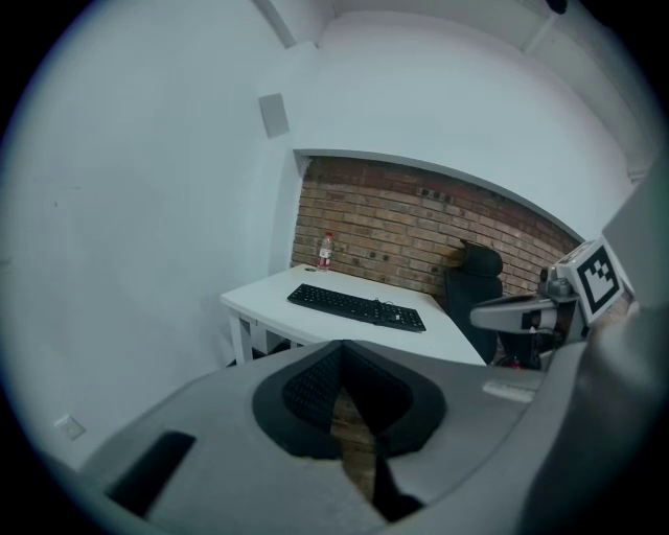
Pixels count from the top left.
Operator: Along the camera's optical axis, how much farther is the spot at (387, 269) than the spot at (229, 235)? I need it in millimetres. Roughly is fine. Just the number.
Robot: 212
Operator: Determine the distance from the spot at (413, 283) to the spot at (229, 235). I need it in millimetres. Roughly is fine. Just the number.
Robot: 1011
Operator: Which one's nearer, the spot at (413, 283) or the spot at (223, 171)?
Robot: spot at (223, 171)
